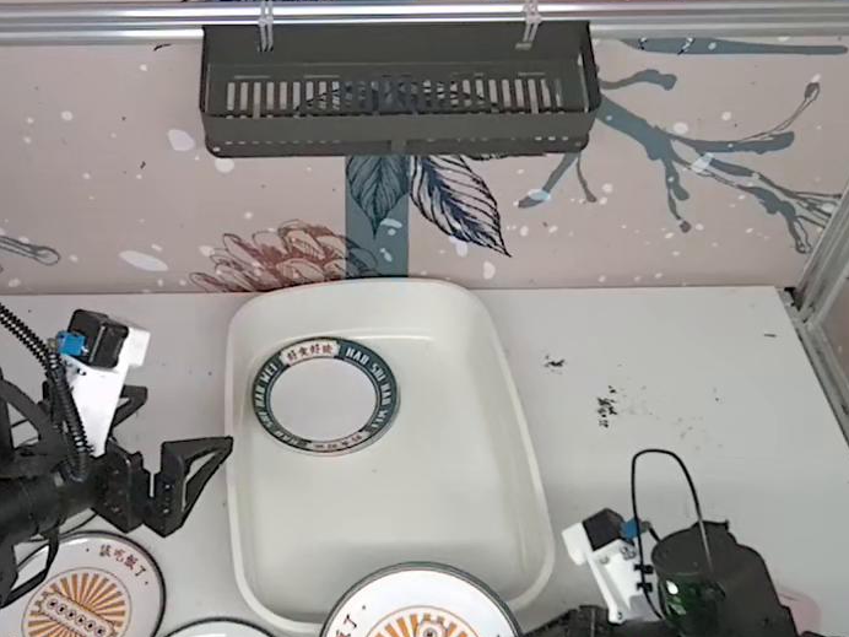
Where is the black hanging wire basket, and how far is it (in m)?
(530, 85), 0.961 m
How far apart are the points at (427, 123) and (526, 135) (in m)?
0.169
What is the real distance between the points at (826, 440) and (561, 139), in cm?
51.5
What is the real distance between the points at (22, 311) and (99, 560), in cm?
42.2
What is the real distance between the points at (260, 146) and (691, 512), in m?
0.630
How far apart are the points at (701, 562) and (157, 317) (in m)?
0.854
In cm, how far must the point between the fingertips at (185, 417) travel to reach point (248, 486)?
34.7
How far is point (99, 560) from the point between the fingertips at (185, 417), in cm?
35.7
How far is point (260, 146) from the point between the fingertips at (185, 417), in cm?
35.8
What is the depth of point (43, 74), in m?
1.021
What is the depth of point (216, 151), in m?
0.928
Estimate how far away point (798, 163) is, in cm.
110.0
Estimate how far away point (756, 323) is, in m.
1.214
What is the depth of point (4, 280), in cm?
124.5
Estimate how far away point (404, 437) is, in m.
1.081
